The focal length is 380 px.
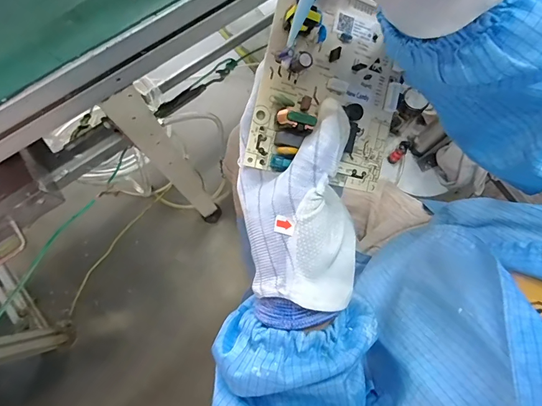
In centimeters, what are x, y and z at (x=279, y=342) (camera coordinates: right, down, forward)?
(0.6, 8.3, 23.0)

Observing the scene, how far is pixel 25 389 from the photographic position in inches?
41.37

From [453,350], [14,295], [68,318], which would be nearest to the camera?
[453,350]

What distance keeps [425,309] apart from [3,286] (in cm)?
98.0

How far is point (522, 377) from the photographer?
0.17 metres

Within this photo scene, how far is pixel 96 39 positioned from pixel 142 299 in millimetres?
902

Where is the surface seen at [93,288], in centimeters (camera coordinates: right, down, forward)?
(-46.7, 22.4, 105.3)

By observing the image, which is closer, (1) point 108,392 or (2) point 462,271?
(2) point 462,271

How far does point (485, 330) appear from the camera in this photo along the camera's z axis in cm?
20.6

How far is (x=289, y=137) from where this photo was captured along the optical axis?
234 millimetres

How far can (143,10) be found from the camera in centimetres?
33.1

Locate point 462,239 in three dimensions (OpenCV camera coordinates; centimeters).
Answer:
(14.4, 2.7, 27.7)

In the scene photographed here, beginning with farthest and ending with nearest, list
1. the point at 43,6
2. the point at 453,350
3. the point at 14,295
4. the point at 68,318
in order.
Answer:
the point at 68,318 > the point at 14,295 > the point at 43,6 > the point at 453,350

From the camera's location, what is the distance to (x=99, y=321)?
3.500 feet

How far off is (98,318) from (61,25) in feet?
3.00

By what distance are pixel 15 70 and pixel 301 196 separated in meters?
0.27

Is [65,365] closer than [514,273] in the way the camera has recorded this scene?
No

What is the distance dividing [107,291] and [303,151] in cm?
99.6

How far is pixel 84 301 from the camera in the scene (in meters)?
1.05

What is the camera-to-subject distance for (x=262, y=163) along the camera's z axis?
0.804 ft

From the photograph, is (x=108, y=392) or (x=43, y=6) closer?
(x=43, y=6)

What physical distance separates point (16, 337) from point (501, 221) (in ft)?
2.94

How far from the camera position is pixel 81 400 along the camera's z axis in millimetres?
1108
